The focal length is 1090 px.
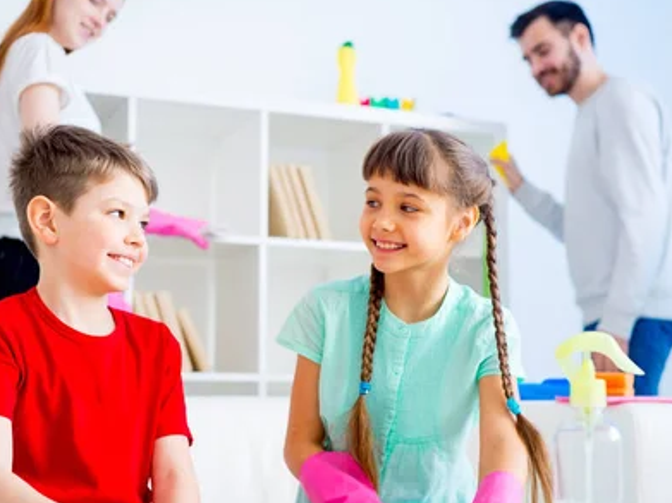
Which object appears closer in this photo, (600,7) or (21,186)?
(21,186)

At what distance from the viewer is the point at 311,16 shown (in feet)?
12.6

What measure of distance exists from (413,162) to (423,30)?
8.62ft

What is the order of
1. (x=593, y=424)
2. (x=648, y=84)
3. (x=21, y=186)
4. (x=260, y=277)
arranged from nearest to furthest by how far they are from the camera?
(x=593, y=424) < (x=21, y=186) < (x=260, y=277) < (x=648, y=84)

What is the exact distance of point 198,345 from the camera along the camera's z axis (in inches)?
126

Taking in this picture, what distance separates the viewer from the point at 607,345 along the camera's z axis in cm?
89

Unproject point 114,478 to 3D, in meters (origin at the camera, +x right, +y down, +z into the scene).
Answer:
(-0.27, 0.28, 1.31)

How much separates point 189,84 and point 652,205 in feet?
4.98

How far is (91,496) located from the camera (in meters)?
1.28

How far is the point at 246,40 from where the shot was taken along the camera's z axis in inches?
146

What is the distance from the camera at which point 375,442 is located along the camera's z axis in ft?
4.99

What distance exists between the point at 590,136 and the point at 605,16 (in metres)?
1.35

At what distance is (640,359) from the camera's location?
3.04 meters

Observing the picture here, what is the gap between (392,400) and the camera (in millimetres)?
1521

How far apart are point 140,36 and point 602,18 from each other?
6.20 ft

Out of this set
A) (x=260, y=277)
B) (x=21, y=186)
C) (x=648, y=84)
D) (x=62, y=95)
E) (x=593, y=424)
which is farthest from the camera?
(x=648, y=84)

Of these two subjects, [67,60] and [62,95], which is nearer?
[62,95]

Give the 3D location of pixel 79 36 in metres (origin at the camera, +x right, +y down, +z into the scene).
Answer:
(-0.62, -0.52, 2.62)

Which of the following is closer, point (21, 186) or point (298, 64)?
point (21, 186)

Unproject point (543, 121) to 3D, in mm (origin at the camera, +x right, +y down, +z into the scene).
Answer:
(792, -497, 4197)

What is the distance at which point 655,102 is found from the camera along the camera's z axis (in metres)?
3.15

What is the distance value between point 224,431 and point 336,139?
1883 millimetres

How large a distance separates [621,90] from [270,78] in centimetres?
121
